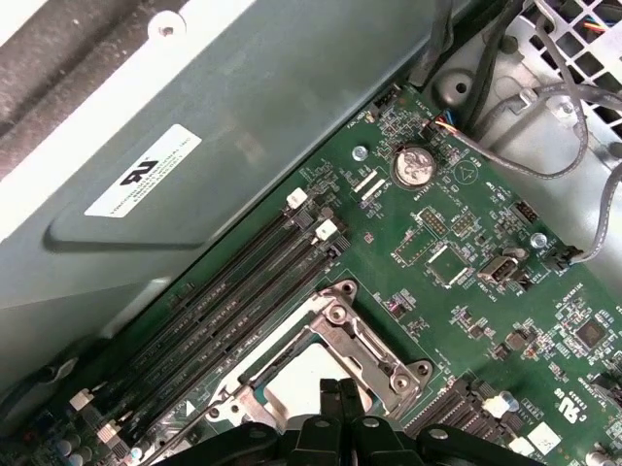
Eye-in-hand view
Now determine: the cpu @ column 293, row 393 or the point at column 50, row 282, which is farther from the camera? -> My answer is the cpu @ column 293, row 393.
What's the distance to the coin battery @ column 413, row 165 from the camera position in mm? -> The camera is 192 mm from the coin battery @ column 413, row 165.
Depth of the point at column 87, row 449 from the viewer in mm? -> Somewhere near 199 mm.
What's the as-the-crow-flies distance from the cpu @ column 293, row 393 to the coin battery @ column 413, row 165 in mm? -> I get 128 mm.
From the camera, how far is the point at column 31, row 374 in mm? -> The camera is 168 mm from the point at column 31, row 374.
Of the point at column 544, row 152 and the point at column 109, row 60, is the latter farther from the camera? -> no
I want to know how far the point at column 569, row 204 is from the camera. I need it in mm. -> Around 208 mm.
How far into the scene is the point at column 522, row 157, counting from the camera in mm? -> Somewhere near 210 mm.
